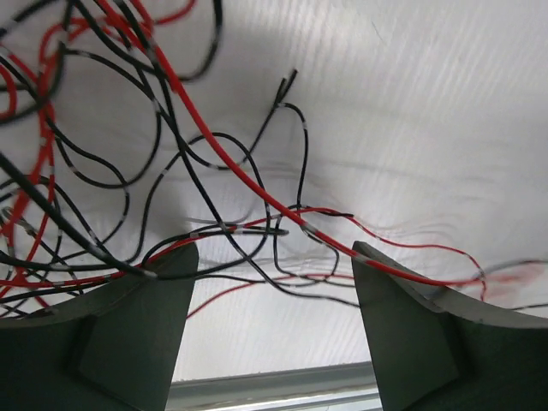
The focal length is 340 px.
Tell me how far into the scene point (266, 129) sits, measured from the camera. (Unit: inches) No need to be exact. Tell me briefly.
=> 5 inches.
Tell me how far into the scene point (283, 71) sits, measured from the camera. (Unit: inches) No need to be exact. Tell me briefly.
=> 4 inches.
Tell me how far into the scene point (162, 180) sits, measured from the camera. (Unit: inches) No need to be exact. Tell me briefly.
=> 5 inches.
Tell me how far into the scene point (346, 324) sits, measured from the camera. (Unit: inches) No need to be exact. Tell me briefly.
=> 8 inches.
